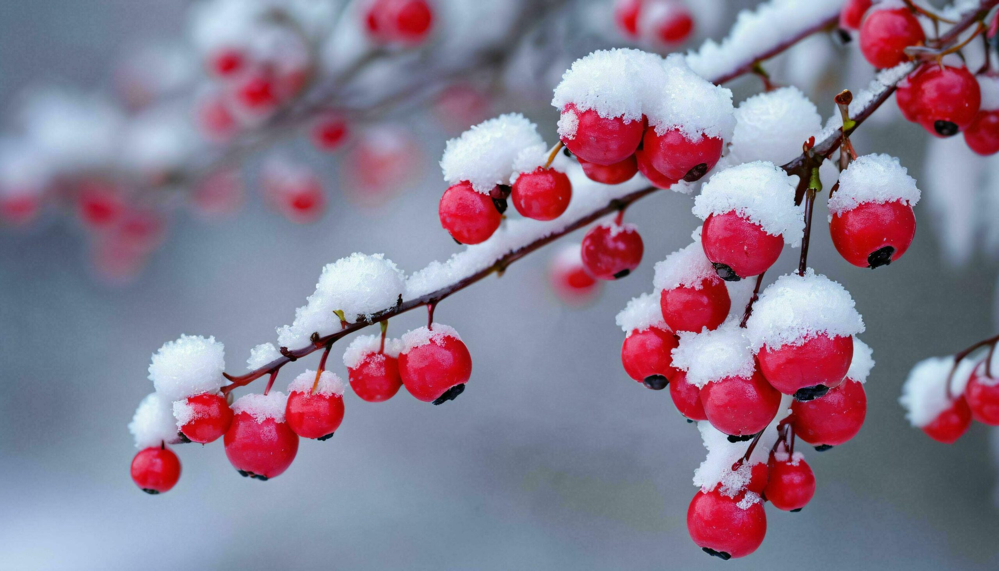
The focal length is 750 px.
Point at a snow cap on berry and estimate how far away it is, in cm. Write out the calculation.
Position in the image: (801, 311)
Endpoints: (746, 322), (853, 302)
Span in pixels = sqrt((853 - 746)^2 + (322 - 302)^2) = 109 px
True span: about 1.1 cm
Distance = focal length * true span / span in pixels = 750 * 1.1 / 109 = 7.6 cm
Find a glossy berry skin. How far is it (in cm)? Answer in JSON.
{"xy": [807, 363], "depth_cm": 7.1}
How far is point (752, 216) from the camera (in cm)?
7.2
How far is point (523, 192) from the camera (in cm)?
9.0
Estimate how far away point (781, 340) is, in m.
0.07
